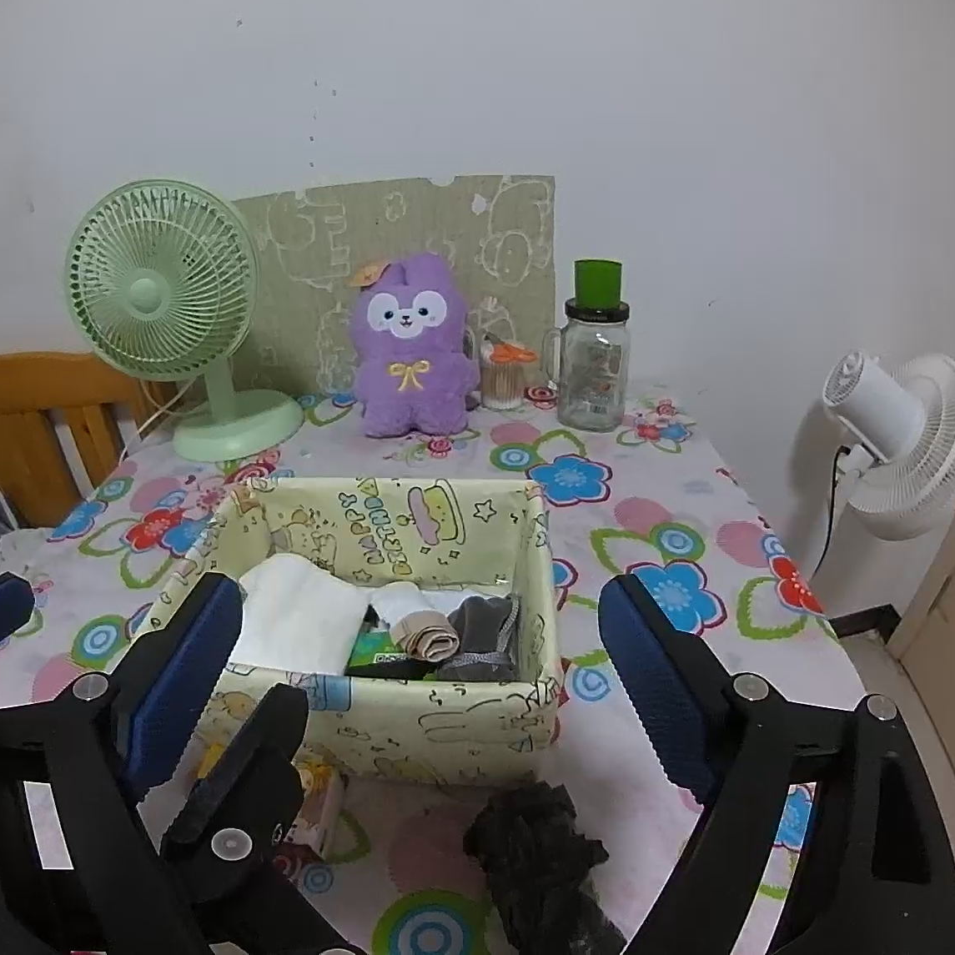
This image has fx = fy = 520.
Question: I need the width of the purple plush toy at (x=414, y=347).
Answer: around 4.9in

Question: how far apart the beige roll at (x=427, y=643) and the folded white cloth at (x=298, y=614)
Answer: around 3.1in

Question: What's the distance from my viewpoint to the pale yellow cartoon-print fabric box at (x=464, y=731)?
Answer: around 7.4in

